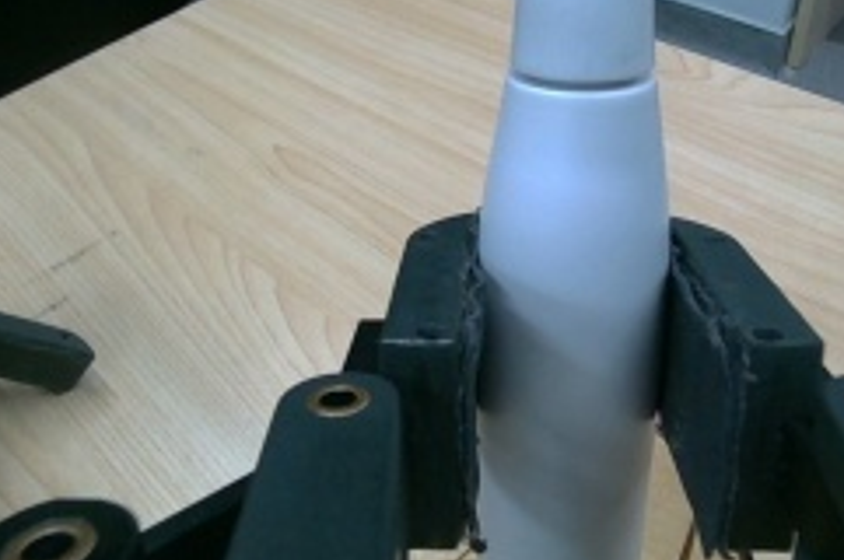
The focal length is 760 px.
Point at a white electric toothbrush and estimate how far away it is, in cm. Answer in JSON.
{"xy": [576, 215], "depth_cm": 8.4}
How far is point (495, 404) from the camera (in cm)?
9.5
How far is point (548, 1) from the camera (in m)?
0.08
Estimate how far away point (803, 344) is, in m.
0.07
